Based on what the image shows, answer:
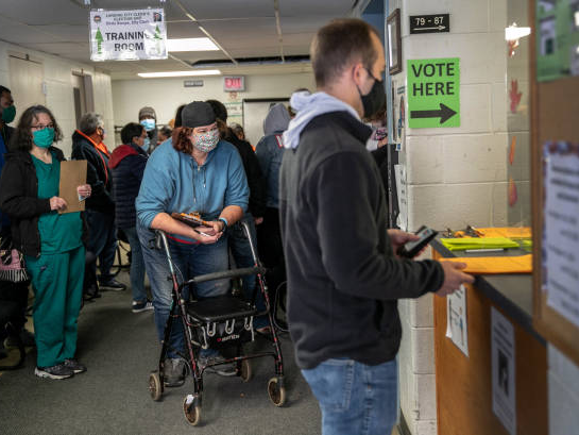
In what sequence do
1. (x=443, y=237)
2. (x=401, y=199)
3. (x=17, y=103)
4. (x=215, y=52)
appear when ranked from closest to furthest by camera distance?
(x=443, y=237) < (x=401, y=199) < (x=17, y=103) < (x=215, y=52)

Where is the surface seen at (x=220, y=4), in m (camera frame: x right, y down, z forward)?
(-0.56, -1.73, 5.05)

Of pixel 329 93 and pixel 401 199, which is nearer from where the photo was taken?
pixel 329 93

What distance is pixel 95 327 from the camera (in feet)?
15.6

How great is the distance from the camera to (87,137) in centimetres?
539

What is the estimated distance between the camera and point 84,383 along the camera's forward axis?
143 inches

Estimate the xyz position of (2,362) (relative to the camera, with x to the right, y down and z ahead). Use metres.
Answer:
(-1.88, 0.95, 4.03)

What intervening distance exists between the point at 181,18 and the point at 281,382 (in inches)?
146

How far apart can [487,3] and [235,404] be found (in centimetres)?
229

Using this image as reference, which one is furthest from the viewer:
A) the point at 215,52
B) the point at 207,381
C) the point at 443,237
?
the point at 215,52

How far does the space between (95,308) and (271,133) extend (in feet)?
7.22

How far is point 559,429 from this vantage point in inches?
48.6

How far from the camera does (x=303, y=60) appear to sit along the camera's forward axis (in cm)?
952

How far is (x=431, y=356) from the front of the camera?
2672mm

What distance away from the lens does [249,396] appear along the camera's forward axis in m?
3.42

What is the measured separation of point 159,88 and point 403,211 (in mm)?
9980

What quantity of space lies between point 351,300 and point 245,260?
2.76 metres

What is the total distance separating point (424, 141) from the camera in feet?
8.38

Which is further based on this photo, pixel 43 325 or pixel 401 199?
pixel 43 325

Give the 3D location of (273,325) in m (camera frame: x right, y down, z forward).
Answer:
(-0.08, 0.55, 3.16)

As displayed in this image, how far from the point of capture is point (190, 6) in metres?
5.09

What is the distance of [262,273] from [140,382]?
1.09 metres

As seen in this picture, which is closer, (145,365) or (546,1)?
(546,1)
